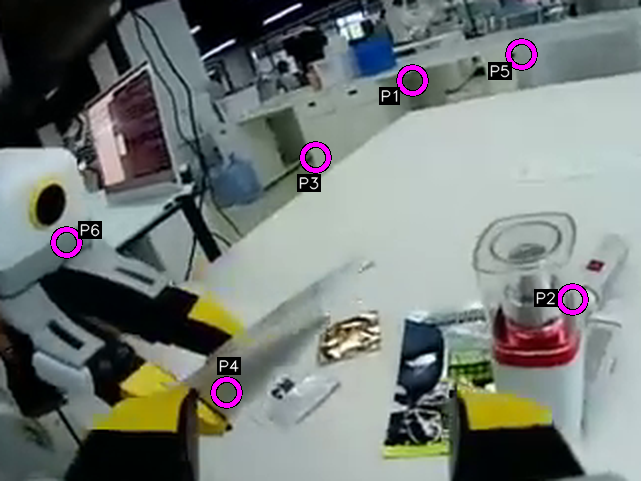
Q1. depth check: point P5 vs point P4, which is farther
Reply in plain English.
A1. Point P5 is the farther one.

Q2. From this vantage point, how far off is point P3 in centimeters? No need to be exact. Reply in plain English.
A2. It's roughly 325 cm from the lens.

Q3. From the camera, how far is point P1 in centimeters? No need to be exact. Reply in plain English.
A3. Maybe 299 cm.

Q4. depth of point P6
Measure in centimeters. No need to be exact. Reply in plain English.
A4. Maybe 20 cm.

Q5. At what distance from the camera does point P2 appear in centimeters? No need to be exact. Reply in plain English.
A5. It's roughly 14 cm from the lens.

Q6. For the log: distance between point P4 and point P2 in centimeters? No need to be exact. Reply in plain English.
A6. It's about 15 cm.

